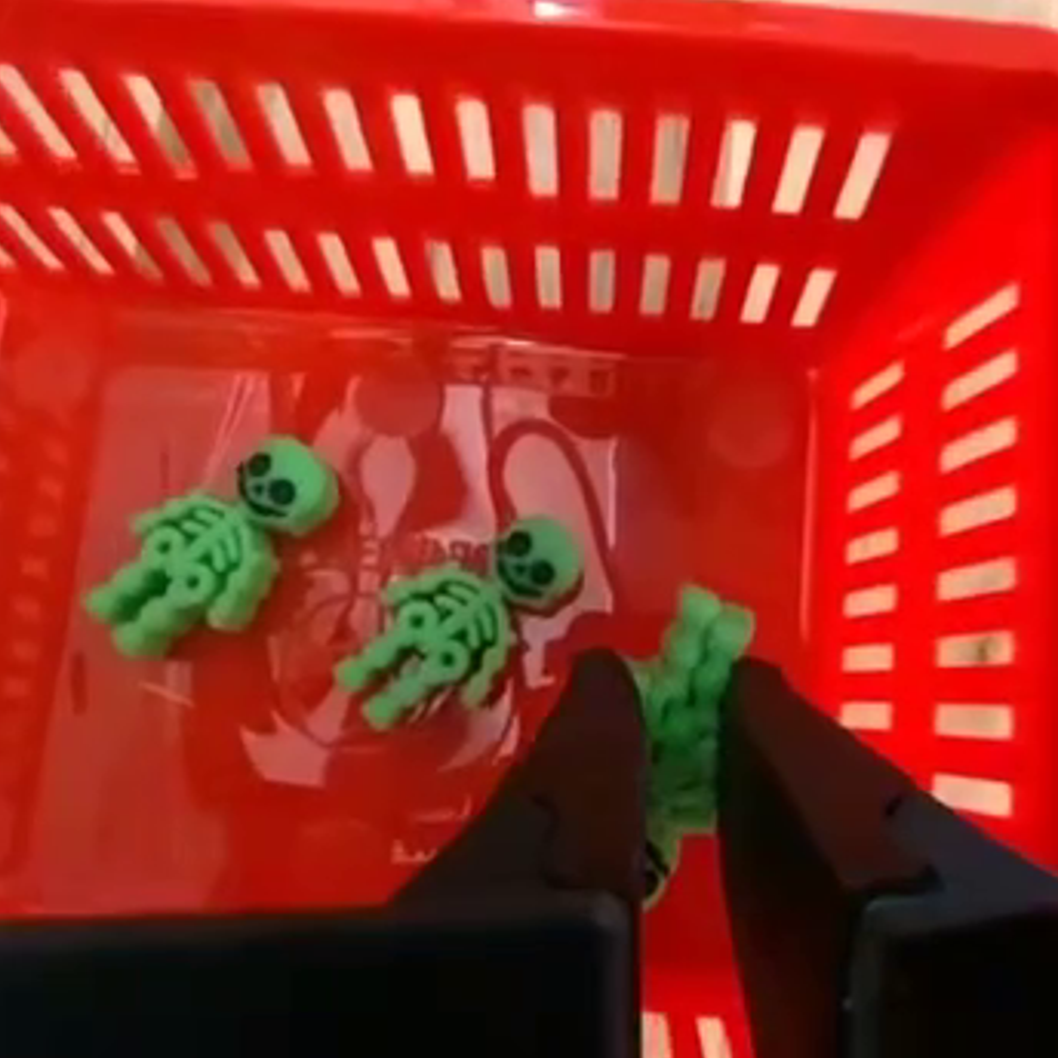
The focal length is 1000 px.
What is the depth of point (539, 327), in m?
0.14
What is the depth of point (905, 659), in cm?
11.3
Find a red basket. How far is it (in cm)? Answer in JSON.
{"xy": [650, 266], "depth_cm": 12.5}
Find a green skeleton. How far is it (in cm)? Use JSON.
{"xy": [198, 576], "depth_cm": 12.8}
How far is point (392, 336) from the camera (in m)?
0.14
